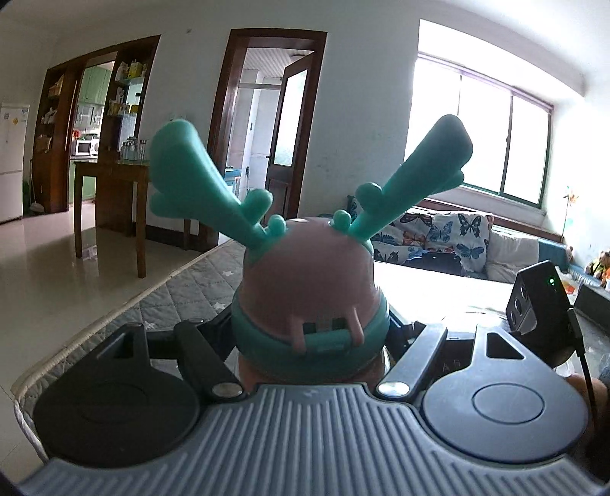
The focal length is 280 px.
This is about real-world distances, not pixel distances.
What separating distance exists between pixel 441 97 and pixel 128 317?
127.02 inches

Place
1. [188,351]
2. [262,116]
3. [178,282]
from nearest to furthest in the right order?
[188,351]
[178,282]
[262,116]

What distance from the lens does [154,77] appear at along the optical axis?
2206mm

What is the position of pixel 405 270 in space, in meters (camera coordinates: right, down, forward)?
(0.247, 0.081, 0.720)

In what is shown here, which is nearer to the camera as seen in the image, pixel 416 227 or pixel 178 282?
pixel 178 282

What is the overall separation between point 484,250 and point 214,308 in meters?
2.126

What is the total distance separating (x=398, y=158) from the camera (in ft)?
6.956

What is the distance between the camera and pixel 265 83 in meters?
3.263

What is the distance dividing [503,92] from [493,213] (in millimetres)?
1464

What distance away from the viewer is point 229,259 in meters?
0.602

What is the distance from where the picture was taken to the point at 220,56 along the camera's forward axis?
2117 mm

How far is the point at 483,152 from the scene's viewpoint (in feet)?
8.551

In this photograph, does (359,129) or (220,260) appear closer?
(220,260)

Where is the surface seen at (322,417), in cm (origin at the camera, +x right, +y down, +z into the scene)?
(0.2, 3.7, 5.1)

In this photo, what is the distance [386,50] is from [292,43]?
848mm

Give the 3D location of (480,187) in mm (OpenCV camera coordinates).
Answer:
(1852, -575, 2681)

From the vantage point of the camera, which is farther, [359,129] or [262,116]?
[262,116]

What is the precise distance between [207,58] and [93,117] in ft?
9.387

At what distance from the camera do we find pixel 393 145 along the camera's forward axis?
2110 mm

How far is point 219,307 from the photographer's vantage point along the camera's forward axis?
15.99 inches

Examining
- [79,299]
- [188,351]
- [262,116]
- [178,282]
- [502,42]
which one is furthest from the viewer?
[262,116]

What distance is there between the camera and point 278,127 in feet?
9.787

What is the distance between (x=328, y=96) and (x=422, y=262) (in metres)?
1.502
